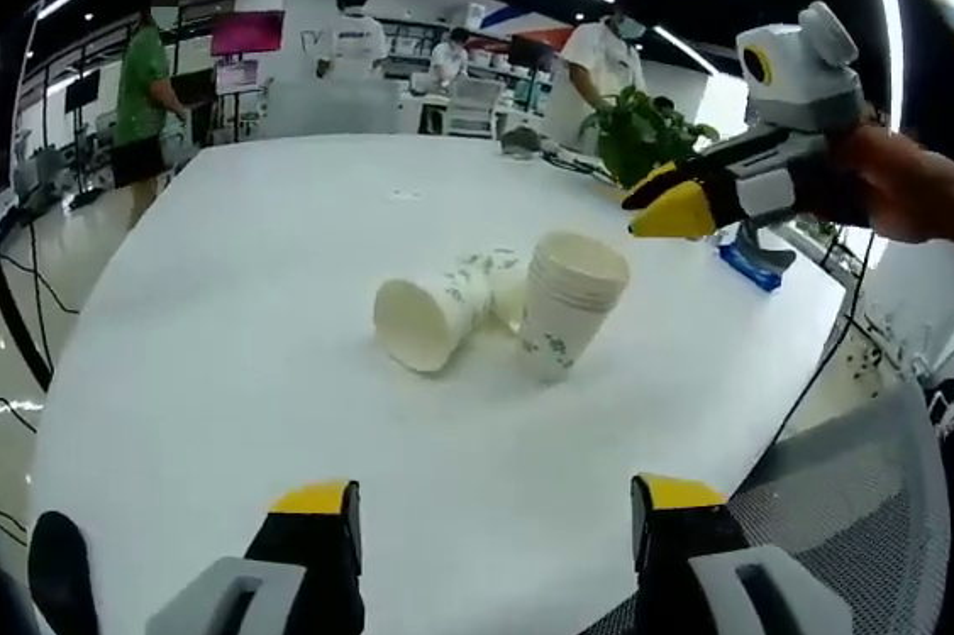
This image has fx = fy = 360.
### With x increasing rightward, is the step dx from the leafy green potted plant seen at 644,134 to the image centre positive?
No

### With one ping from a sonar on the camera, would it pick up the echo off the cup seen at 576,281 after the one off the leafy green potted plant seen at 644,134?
No

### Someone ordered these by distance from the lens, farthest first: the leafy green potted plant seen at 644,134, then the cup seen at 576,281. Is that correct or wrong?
Correct

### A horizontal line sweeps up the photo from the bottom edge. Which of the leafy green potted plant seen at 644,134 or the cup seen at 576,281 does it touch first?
The cup

